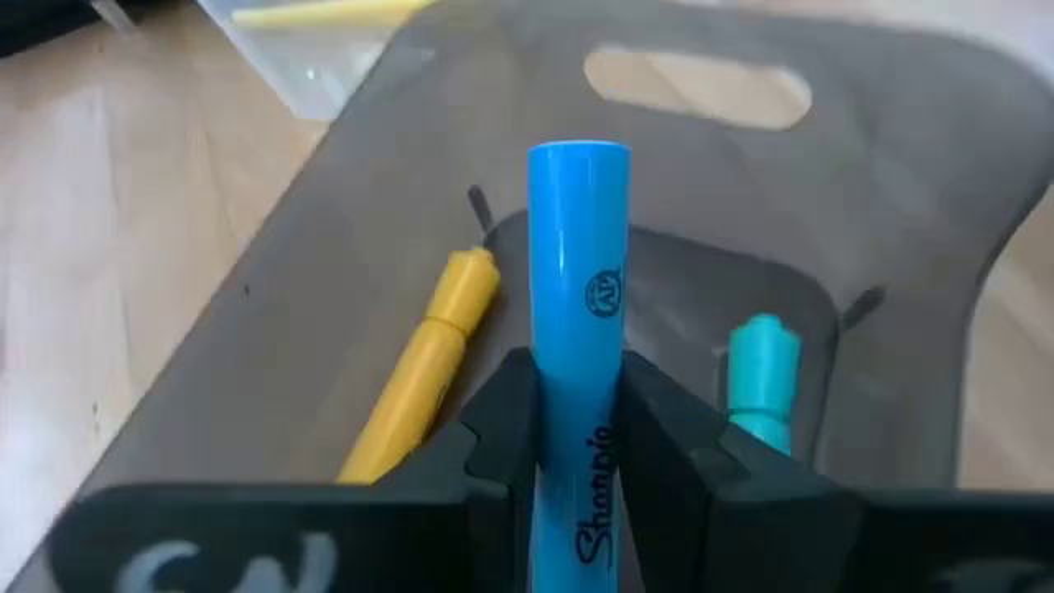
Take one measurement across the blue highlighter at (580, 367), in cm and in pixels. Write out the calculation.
Real size ≈ 1.4 cm
Opposite edges: (535, 366), (619, 368)
Size in the image = √((619 − 535)² + (368 − 366)²) = 84 px
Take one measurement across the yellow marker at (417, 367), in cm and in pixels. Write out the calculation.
Real size ≈ 1.7 cm
Opposite edges: (398, 358), (449, 384)
Size in the image = √((449 − 398)² + (384 − 358)²) = 57 px
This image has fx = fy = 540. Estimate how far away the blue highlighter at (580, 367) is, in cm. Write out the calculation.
Distance from the camera = focal length × real size ÷ size in the image = 540 × 1.4 ÷ 84 = 9.0 cm
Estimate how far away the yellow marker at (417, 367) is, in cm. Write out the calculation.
Distance from the camera = focal length × real size ÷ size in the image = 540 × 1.7 ÷ 57 = 16.1 cm
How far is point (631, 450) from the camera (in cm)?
8.9
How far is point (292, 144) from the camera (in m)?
0.237
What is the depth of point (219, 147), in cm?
24.3
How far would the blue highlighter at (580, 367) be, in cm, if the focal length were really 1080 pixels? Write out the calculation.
Distance from the camera = focal length × real size ÷ size in the image = 1080 × 1.4 ÷ 84 = 18.0 cm
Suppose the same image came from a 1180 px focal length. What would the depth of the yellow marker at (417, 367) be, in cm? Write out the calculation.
Distance from the camera = focal length × real size ÷ size in the image = 1180 × 1.7 ÷ 57 = 35.2 cm
